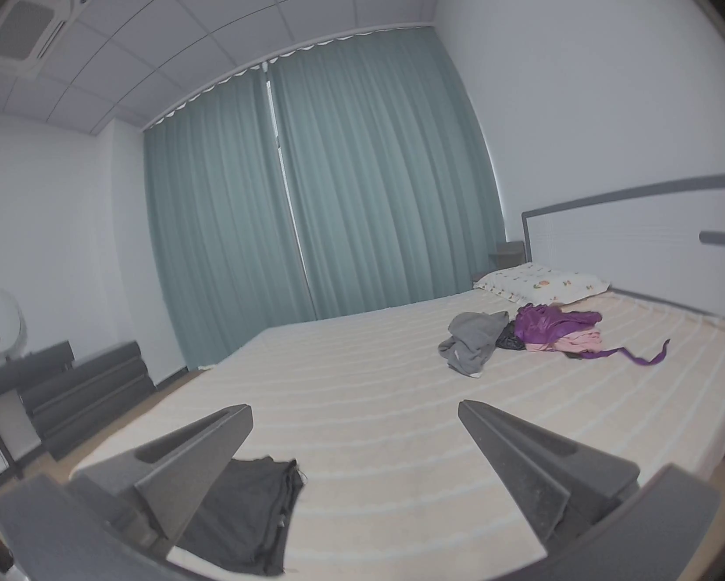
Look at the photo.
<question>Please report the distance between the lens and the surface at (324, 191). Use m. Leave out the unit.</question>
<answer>1.69</answer>
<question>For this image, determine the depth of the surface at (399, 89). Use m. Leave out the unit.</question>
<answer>1.52</answer>
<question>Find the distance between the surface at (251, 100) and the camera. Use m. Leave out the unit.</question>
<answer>1.57</answer>
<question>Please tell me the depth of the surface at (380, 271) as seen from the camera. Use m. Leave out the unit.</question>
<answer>1.79</answer>
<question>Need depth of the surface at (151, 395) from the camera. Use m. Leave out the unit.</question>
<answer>1.49</answer>
